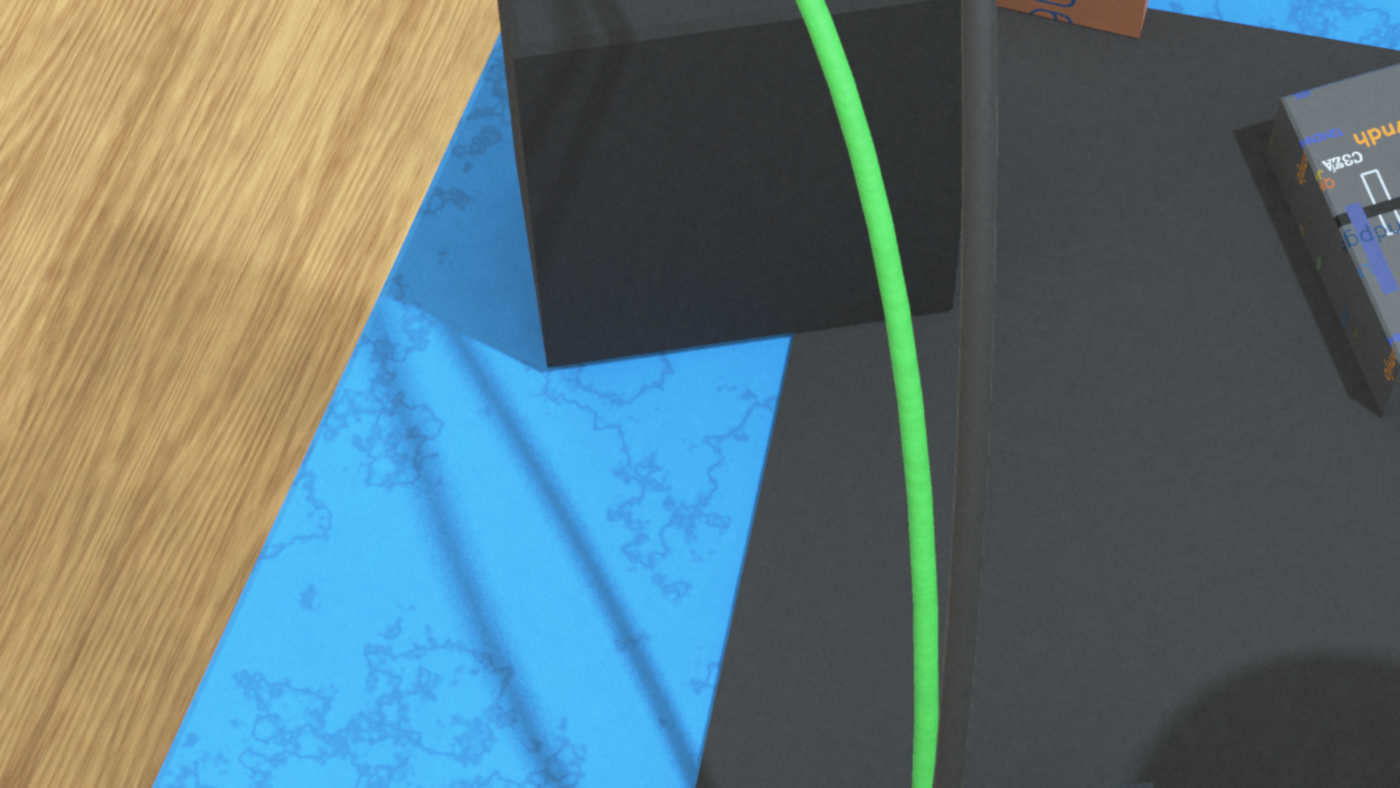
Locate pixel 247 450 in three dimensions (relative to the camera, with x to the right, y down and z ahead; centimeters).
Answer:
(-20.9, 2.6, 176.5)

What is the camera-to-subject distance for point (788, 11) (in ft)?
2.530

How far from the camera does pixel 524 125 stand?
79.4 centimetres

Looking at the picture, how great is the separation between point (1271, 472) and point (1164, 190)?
78 mm

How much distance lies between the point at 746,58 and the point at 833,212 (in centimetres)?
7.5

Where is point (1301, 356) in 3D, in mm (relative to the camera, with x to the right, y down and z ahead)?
(142, -9, 899)

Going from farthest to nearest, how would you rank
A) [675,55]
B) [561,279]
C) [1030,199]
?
1. [1030,199]
2. [561,279]
3. [675,55]

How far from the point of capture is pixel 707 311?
884mm

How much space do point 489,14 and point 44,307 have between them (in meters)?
0.261

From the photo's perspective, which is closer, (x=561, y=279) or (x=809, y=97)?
(x=809, y=97)

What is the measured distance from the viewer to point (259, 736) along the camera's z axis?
2.833 feet

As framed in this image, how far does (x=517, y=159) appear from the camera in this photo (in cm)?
89.1

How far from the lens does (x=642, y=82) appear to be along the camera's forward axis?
30.91 inches

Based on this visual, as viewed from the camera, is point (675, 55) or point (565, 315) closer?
point (675, 55)

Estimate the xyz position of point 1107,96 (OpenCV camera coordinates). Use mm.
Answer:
(99, -73, 930)

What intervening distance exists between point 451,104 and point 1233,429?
99.4 cm

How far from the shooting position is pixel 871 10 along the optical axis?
2.537 ft

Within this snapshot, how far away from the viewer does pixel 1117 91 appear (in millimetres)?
930

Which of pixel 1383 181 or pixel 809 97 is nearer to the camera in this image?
pixel 809 97

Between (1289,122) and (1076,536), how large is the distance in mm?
111

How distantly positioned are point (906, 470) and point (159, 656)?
105.0cm

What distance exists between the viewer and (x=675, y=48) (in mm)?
775

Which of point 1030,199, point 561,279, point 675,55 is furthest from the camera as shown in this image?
point 1030,199
